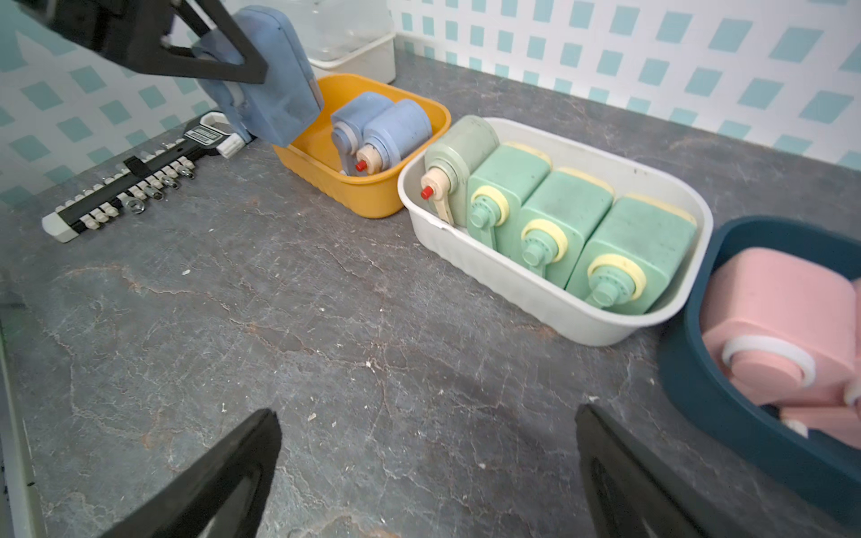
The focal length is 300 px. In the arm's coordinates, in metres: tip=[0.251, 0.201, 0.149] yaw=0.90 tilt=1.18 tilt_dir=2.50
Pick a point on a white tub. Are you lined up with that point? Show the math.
White tub: pixel (590, 326)
Going straight down, the gripper lands at: (441, 489)
Offset right in the picture: about 0.109 m
Offset up in the picture: about 0.084 m
Picture right, in the arm's axes = (cos(yaw), sin(yaw)) = (cos(0.90), sin(0.90)) = (0.622, 0.783)
Picture up, in the arm's axes = (-sin(yaw), cos(yaw)) = (-0.783, 0.622)
Move = offset right * picture right + offset up * picture up = 0.109 * (0.622, 0.783) + 0.084 * (-0.783, 0.622) = (0.002, 0.138) m
Goal = tip + move = (0.251, 0.201) + (0.002, 0.138) = (0.253, 0.339) m
Length of the move = sqrt(0.002^2 + 0.138^2) = 0.138 m
Lined up (within 0.02 m)? 0.138 >= 0.02, so no
